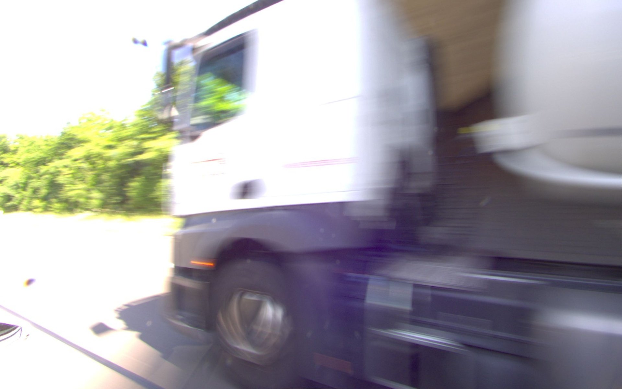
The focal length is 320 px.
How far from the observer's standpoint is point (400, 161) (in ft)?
6.36

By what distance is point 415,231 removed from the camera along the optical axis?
1838mm

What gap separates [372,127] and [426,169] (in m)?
0.42

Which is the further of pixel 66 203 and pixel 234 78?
pixel 66 203

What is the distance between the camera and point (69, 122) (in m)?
32.4

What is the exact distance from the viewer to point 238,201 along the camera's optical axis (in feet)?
8.93

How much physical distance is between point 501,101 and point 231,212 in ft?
9.78

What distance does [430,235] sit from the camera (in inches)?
70.6

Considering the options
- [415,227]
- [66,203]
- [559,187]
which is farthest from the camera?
[66,203]

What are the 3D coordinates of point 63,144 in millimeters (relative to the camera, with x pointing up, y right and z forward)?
(5387, -24807, 31810)

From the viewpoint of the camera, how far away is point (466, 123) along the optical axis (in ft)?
5.80

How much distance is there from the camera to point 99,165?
29693mm

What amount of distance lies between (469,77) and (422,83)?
0.25 meters

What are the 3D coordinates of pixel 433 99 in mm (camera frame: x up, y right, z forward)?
(563, 707, 1838)

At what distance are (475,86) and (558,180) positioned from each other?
1.28 meters

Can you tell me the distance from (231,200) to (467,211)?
5.97 feet

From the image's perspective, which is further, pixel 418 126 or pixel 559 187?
pixel 559 187

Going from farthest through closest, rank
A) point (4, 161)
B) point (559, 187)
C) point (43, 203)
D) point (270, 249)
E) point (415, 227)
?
1. point (4, 161)
2. point (43, 203)
3. point (559, 187)
4. point (270, 249)
5. point (415, 227)

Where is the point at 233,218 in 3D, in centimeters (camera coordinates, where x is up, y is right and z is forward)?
(-16, -69, 279)

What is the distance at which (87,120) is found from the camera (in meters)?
33.7

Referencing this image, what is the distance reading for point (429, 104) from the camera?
6.07ft

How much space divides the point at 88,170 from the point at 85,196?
9.92 feet

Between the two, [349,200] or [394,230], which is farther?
[349,200]
